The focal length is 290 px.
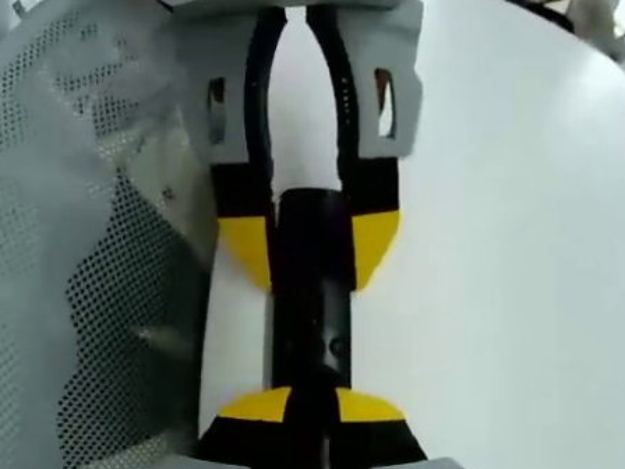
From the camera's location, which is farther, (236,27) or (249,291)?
(249,291)

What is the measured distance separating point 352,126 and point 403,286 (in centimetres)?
9.0

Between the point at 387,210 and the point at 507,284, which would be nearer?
the point at 387,210

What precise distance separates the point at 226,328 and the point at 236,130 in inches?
3.91

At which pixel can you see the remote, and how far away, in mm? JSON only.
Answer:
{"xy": [311, 348], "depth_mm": 125}

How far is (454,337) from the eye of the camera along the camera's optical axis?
0.458 feet

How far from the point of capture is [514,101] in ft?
0.73

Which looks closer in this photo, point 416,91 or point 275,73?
point 416,91

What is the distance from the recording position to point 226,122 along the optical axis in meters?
0.10

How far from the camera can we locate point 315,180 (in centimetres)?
17.9

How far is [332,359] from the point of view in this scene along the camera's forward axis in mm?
122

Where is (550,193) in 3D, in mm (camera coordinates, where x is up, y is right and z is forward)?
(35, 190, 178)

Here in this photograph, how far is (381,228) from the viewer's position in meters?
0.12

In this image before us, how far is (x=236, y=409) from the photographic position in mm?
77

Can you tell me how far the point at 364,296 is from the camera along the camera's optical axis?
15.1cm

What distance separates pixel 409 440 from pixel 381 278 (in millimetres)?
98

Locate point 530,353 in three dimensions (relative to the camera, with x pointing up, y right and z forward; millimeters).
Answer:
(-70, 133, 132)

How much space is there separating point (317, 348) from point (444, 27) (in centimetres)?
39.1
